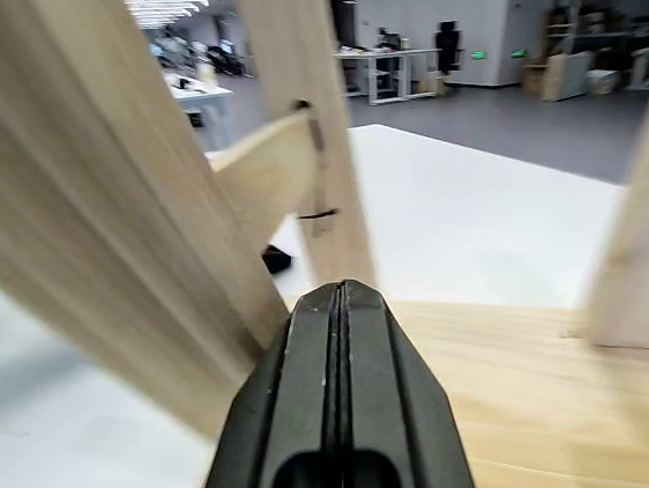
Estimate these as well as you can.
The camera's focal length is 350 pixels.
[INFO] the spot at pixel [306, 80] range from camera: 14.5 cm
[INFO] nearest pick (the spot at pixel [315, 352], the spot at pixel [616, 404]): The spot at pixel [315, 352]
[INFO] depth of the spot at pixel [305, 368]: 6.3 cm
[INFO] 3D distance between the spot at pixel [305, 368] and the spot at pixel [619, 317]: 21.6 cm
[INFO] the spot at pixel [69, 211] camera depth: 6.3 cm
[INFO] the spot at pixel [619, 317] distance from viewpoint: 19.4 cm
